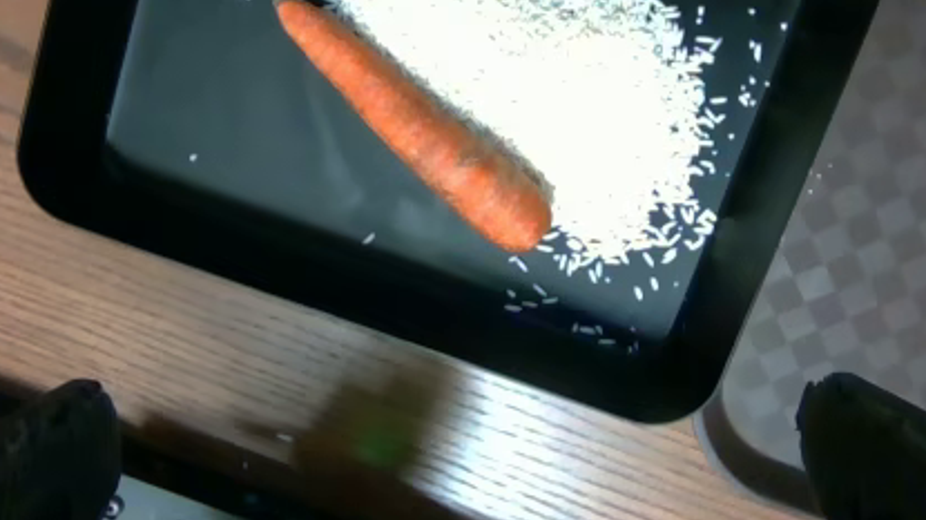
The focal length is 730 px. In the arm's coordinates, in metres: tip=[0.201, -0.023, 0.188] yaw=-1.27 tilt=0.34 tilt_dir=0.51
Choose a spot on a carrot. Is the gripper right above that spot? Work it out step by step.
Carrot: at (471, 172)
Spot straight below the gripper: (485, 195)
Gap right in the picture: about -0.005 m
Gap up in the picture: about 0.008 m
Picture right, in the arm's axes = (cos(yaw), sin(yaw)) = (cos(-1.27), sin(-1.27)) = (0.296, -0.955)
Picture up, in the arm's axes = (-sin(yaw), cos(yaw)) = (0.955, 0.296)
Move = gap right * picture right + gap up * picture up = -0.005 * (0.296, -0.955) + 0.008 * (0.955, 0.296) = (0.006, 0.007) m
New position = tip + move = (0.201, -0.023) + (0.006, 0.007) = (0.207, -0.016) m
Length of the move = sqrt(0.006^2 + 0.007^2) = 0.009 m
Lined up (within 0.02 m)? 0.009 < 0.02, so yes
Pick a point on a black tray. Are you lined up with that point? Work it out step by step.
Black tray: at (172, 81)
Spot straight below the gripper: (485, 195)
Gap right in the picture: about -0.129 m
Gap up in the picture: about 0.039 m
Picture right, in the arm's axes = (cos(yaw), sin(yaw)) = (cos(-1.27), sin(-1.27)) = (0.296, -0.955)
Picture up, in the arm's axes = (-sin(yaw), cos(yaw)) = (0.955, 0.296)
Move = gap right * picture right + gap up * picture up = -0.129 * (0.296, -0.955) + 0.039 * (0.955, 0.296) = (-0.001, 0.135) m
New position = tip + move = (0.201, -0.023) + (-0.001, 0.135) = (0.200, 0.112) m
Length of the move = sqrt((-0.001)^2 + 0.135^2) = 0.135 m
Lined up (within 0.02 m)? 0.135 >= 0.02, so no
